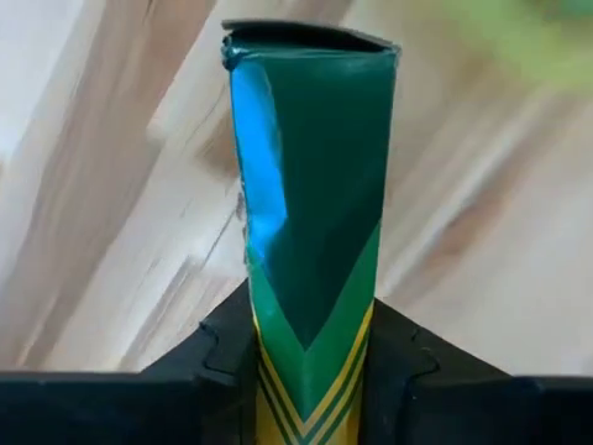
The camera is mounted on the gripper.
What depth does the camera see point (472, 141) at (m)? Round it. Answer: About 0.17 m from the camera.
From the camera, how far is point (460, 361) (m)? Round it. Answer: It's about 0.06 m away.
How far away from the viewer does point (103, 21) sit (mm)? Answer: Around 152 mm.
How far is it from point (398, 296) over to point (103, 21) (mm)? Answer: Close to 173 mm.
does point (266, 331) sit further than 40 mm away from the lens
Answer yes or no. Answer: Yes
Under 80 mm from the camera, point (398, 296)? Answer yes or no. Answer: No
